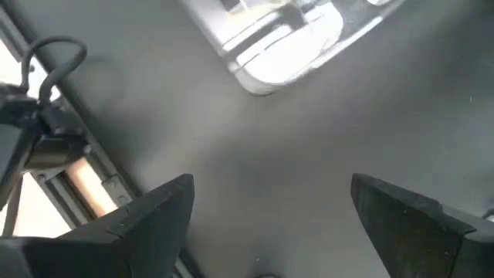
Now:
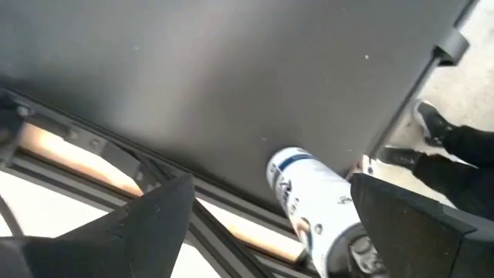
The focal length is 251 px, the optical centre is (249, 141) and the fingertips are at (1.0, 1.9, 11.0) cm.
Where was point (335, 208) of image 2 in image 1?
out of view
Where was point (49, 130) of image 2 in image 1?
[95, 171]
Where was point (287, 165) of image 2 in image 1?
out of view
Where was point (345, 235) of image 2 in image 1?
out of view
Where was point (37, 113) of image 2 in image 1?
[95, 154]
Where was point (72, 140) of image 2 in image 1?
[108, 188]
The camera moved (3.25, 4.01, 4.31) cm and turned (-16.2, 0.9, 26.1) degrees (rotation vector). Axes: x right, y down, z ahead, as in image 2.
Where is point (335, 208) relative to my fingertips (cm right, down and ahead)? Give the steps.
In image 1: out of view, so can't triangulate
Depth ≈ 18.3 cm
Right of the camera = (x − centre x) × depth / focal length = (335 − 249) × 18.3 / 251 = 6.3 cm
Down from the camera = (y − centre y) × depth / focal length = (208 − 141) × 18.3 / 251 = 4.9 cm
Offset = (right, down, depth) − fingertips = (6.3, 4.9, 18.3) − (1.0, 1.9, 11.0) = (5.3, 3.0, 7.3) cm
If I closed now, would that point be between the fingertips? no
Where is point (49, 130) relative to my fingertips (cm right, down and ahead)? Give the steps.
In image 1: (95, 171)
Lens distortion: small
Without the rotation = (95, 171) rotated by (16.2, -0.9, -26.1) degrees = (107, 167)
Parallax in x = 107 − 49 = 58 px
Pixels from centre = 107 − 249 = -142 px
Depth = (focal length × move right − pixels from centre × move ahead) / parallax = (251 × 3.25 − (-142) × 4.31) / 58 = (815.75 − (-612.02)) / 58 = 1427.77 / 58 = 24.6 cm
Right of the camera ≈ -19.8 cm
Down from the camera ≈ -1.0 cm
Offset = (right, down, depth) − fingertips = (-19.8, -1.0, 24.6) − (1.0, 1.9, 11.0) = (-20.8, -2.9, 13.6) cm
If I closed now, would that point be between the fingertips? no
